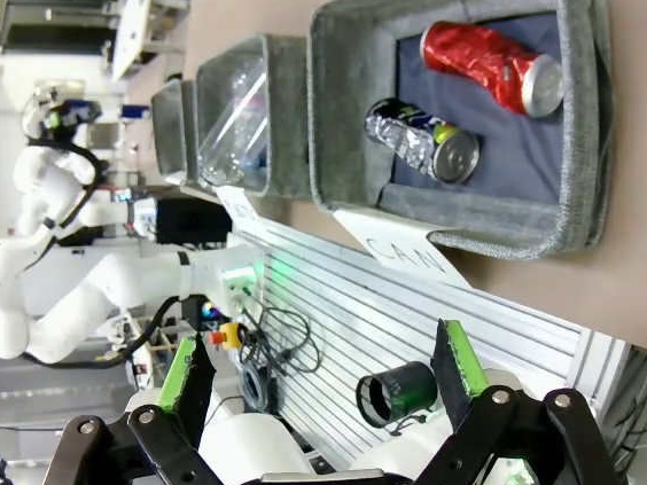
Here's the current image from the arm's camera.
How far is the spot at pixel (349,103) from where the picture was taken (metres)?
=> Approximately 0.457m.
Depth check: is the spot at pixel (517,99) in front of the spot at pixel (348,33) from the camera's point of view? Return a boolean.
=> true
What's the length of the vector from the spot at pixel (517,99) to the spot at pixel (522,100) (metres)?
=> Best guess: 0.004m.
Work out how much farther the spot at pixel (18,31) lies from the camera than the spot at pixel (166,202) does. Report lengths in metres.
=> Around 2.291m, I think.
Tell me how far into the scene the spot at pixel (522,100) sits, measured from the camera. Report lengths in metres.
=> The spot at pixel (522,100) sits about 0.280m away.
Depth to the spot at pixel (562,303), please. Report lengths in metres.
=> 0.305m or so.
